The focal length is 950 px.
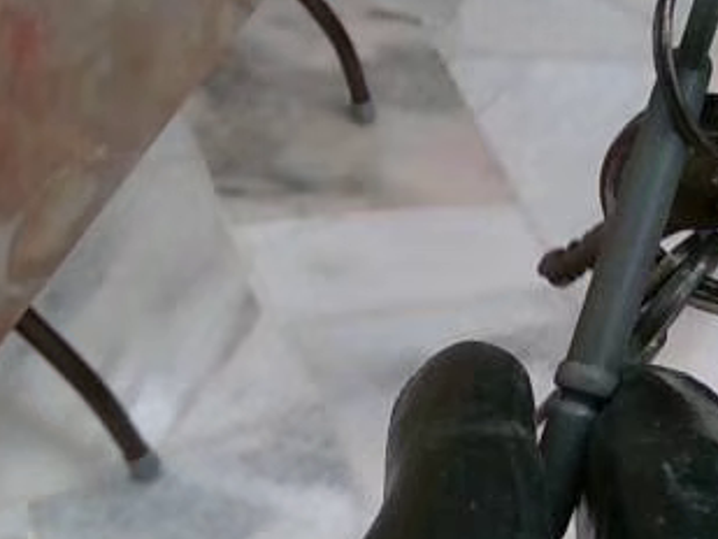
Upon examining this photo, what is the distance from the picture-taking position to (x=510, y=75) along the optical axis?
1.138 m

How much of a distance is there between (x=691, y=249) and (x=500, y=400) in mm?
31

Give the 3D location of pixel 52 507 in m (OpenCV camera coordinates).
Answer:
(-0.262, 0.207, 0.835)

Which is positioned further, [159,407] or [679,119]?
[159,407]

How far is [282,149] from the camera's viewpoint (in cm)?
105.4

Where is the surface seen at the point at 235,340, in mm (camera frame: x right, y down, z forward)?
(-117, 70, 928)

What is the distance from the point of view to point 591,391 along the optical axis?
88 mm

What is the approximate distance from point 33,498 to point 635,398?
2.742 feet

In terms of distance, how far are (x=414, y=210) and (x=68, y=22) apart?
48.5 centimetres

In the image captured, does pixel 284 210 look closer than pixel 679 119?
No

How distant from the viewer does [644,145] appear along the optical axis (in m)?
0.093

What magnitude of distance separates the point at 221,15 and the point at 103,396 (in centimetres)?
32.0

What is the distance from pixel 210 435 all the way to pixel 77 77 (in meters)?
0.368

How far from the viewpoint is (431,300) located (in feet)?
3.157

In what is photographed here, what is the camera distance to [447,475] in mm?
74

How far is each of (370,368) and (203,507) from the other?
0.203m

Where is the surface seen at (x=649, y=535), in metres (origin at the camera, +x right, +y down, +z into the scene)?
(0.020, 0.019, 0.063)

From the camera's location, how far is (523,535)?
0.220 feet

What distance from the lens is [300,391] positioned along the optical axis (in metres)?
0.902

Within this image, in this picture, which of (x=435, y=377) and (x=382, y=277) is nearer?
(x=435, y=377)

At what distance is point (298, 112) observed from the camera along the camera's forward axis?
108.3cm
